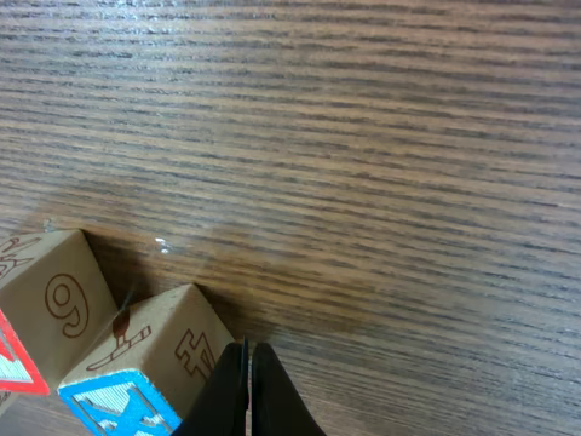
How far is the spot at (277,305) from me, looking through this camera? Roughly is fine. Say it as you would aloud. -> Ten centimetres.
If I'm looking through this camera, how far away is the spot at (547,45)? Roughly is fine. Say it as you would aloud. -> Seven centimetres.
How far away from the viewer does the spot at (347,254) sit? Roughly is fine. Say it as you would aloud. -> Nine centimetres.
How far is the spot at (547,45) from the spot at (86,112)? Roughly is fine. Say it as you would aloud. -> Nine centimetres.
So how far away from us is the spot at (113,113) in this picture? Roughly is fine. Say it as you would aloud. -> Nine centimetres.
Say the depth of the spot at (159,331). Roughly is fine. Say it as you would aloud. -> Nine centimetres.
